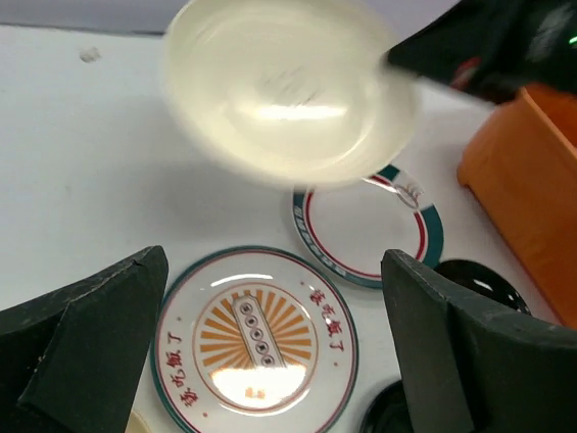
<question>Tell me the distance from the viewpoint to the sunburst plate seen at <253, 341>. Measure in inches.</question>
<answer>about 15.6 in</answer>
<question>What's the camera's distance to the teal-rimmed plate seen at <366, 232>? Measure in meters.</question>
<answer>about 0.504 m</answer>
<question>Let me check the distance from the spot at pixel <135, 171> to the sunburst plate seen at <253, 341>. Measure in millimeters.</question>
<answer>about 243 mm</answer>
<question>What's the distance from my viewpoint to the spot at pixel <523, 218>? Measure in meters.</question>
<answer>about 0.499 m</answer>
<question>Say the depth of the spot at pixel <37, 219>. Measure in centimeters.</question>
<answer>about 41.4 cm</answer>
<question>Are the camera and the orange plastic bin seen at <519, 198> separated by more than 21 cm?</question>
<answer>yes</answer>
